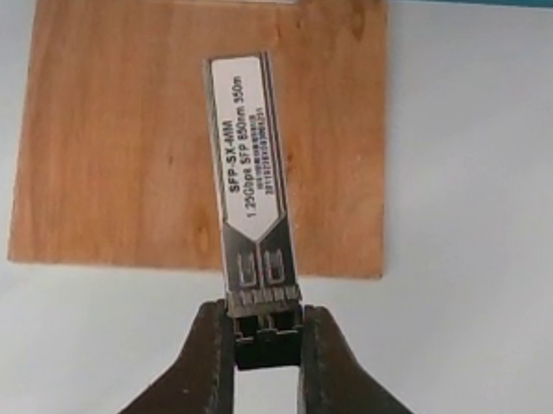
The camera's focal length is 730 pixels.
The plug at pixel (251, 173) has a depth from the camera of 140 mm.
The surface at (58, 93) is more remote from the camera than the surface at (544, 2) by 274 mm.
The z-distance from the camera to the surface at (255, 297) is 135 mm.
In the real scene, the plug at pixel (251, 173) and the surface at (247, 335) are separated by 31 mm, point to point.
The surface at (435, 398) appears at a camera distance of 433 mm.
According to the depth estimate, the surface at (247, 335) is 133 mm from the camera.
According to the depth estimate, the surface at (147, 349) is 432 mm from the camera.
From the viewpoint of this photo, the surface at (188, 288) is 441 mm away.
